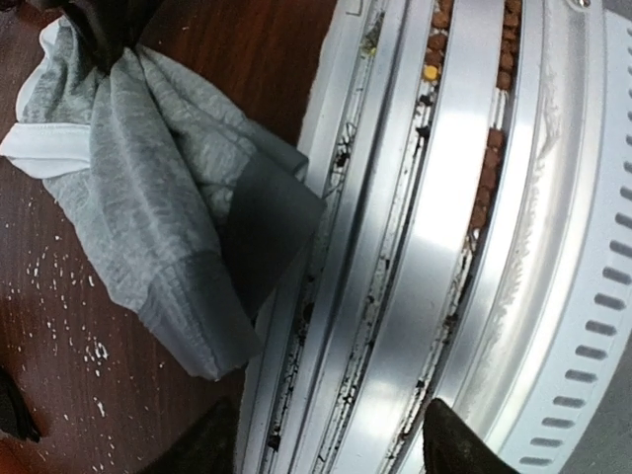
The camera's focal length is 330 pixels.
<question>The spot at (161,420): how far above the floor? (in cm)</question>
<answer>It's 0.0 centimeters up.</answer>
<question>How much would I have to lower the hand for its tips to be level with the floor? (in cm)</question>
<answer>I'd estimate 3.8 centimeters.</answer>
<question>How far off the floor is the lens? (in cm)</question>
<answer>It's 12.5 centimeters up.</answer>
